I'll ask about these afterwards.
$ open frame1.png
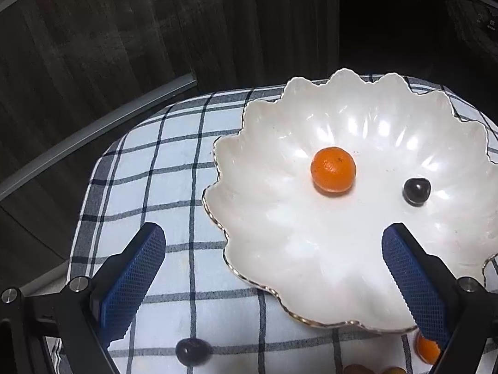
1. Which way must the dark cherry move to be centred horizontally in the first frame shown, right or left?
left
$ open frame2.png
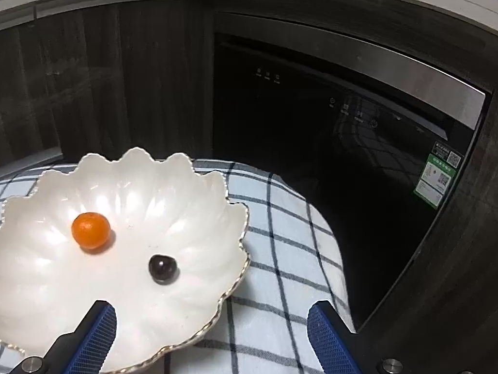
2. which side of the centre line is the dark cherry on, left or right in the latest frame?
left
